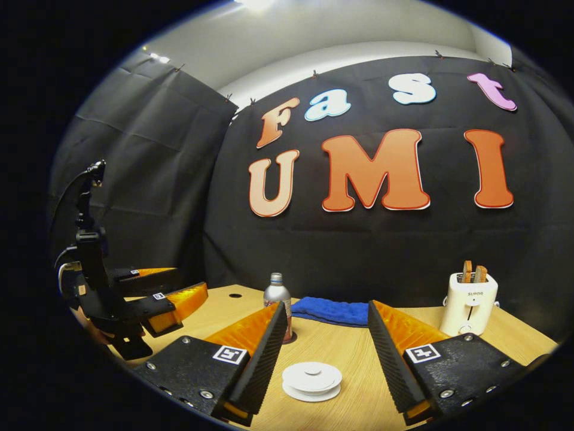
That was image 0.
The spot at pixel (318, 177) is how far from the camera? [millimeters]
714 mm.
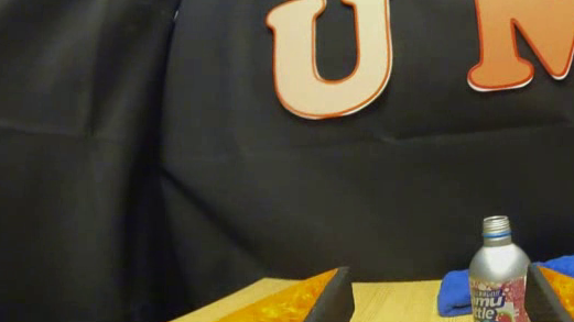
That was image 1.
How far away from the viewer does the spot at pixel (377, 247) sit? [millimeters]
625 mm.
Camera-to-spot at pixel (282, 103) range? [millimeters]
705 mm.
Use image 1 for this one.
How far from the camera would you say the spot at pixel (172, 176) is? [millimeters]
838 mm.
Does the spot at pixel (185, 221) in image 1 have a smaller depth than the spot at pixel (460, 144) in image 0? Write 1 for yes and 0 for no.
0
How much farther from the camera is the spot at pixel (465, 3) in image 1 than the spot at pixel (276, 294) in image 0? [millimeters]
116 mm.
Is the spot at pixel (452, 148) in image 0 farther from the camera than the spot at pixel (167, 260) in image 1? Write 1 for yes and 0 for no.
0
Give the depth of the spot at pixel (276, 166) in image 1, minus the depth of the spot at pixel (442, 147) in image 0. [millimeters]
309 mm.
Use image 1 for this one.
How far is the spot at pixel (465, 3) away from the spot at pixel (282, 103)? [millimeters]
411 mm.
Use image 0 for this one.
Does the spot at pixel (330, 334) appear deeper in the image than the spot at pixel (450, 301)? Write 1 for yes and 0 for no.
1
